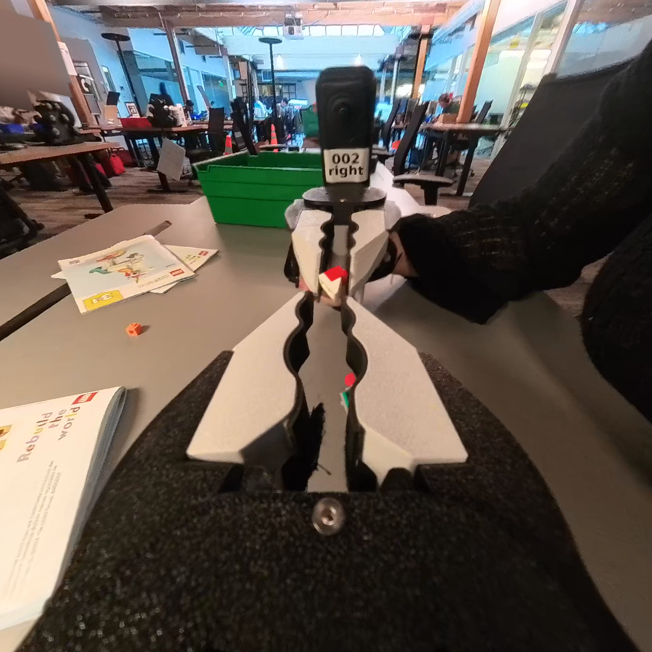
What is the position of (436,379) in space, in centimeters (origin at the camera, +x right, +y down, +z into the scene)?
(3.4, 1.6, 8.4)

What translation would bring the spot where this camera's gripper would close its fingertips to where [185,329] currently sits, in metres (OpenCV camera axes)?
(-0.142, 0.019, 0.124)

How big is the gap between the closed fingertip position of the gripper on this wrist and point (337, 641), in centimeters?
12.9

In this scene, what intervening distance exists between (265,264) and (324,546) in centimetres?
38.4

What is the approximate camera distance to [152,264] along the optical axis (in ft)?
1.244

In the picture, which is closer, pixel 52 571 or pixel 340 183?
pixel 52 571

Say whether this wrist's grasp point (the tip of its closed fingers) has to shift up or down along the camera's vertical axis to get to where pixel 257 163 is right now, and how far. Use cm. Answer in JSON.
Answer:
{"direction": "up", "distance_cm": 36.4}

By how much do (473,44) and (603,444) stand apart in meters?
7.436

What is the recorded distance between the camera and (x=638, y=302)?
18.9 cm

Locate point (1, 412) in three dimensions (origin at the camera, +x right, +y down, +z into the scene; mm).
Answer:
(-219, 58, 184)

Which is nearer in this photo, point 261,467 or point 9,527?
point 261,467

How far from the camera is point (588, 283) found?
116.3 centimetres

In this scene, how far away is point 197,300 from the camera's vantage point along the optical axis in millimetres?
321

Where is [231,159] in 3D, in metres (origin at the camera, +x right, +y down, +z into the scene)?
(-0.199, -0.350, 0.576)

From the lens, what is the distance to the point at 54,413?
181mm

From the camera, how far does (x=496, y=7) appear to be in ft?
13.711

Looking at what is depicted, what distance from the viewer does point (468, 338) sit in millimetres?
267

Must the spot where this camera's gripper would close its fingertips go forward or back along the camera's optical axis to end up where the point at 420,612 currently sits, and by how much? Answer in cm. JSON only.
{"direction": "back", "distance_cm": 11.3}

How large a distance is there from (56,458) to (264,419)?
17.6cm

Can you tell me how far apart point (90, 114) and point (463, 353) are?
22.802ft

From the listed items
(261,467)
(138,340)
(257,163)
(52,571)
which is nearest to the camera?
(261,467)

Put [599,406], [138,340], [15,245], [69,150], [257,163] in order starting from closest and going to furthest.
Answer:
[599,406] < [138,340] < [257,163] < [15,245] < [69,150]

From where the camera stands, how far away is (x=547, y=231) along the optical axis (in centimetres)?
28.7

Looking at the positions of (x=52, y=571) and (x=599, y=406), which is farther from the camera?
(x=599, y=406)

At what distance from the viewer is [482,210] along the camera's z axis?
0.323 m

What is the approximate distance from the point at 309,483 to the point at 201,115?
20.416 feet

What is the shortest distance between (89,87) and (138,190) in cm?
259.8
